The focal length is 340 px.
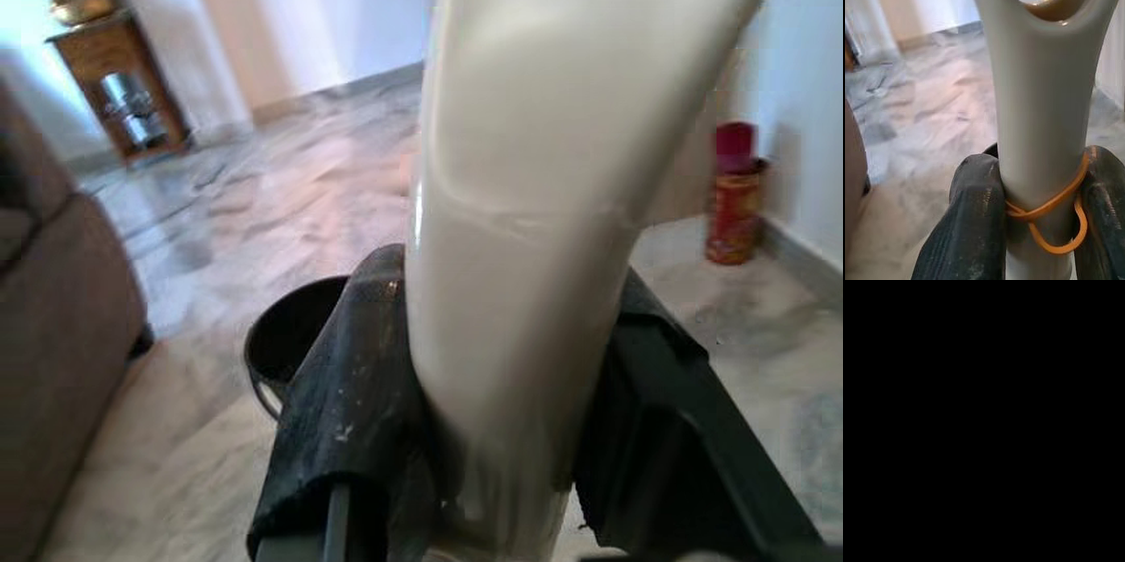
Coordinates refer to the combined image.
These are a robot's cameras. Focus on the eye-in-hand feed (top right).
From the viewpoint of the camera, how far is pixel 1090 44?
6.5 cm

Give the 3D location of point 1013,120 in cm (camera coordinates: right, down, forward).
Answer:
(0.6, -0.4, 7.1)

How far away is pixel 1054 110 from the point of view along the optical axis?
0.219ft

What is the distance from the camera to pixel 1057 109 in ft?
0.219

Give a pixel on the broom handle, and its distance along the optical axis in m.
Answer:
(1037,135), 0.068 m

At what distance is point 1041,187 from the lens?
7.2 centimetres

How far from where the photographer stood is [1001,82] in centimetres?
7.2

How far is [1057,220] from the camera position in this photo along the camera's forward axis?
78 mm

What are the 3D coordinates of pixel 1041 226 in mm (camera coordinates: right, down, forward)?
(14, 21, 78)

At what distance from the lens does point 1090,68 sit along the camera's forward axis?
0.224 ft

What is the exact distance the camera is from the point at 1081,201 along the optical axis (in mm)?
74

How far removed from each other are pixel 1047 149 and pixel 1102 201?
1.6 cm

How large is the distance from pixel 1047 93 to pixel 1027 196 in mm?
24

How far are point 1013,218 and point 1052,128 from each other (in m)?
0.024
